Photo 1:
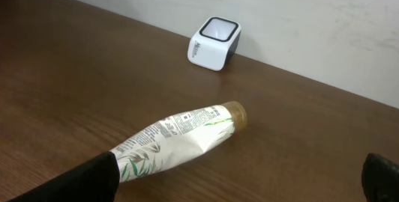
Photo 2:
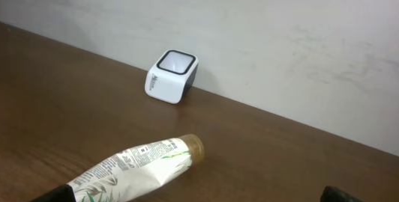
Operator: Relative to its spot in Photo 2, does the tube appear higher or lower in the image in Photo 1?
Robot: higher
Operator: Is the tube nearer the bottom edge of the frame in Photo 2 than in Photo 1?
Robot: yes
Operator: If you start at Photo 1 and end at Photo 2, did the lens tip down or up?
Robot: up
